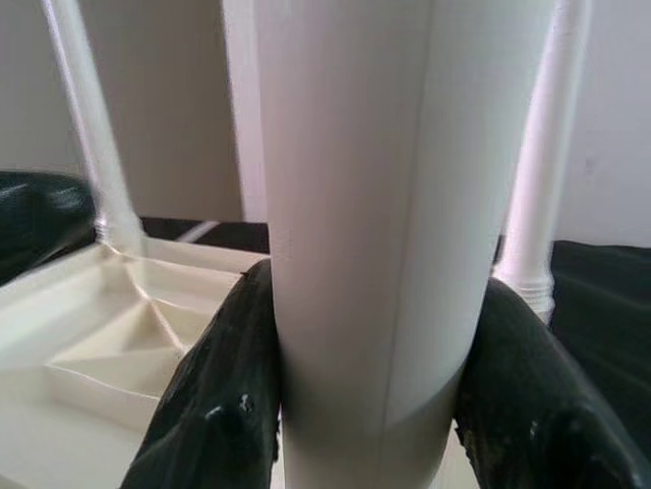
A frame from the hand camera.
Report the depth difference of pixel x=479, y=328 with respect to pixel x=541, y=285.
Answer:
Something like -22.9 cm.
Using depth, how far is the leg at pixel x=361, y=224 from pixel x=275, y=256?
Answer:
About 1.7 cm, straight-line.
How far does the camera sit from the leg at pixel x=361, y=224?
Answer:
The depth is 5.4 cm.
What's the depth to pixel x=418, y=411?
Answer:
About 6.6 cm.
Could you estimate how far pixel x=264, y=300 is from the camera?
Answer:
7.0 cm, roughly.
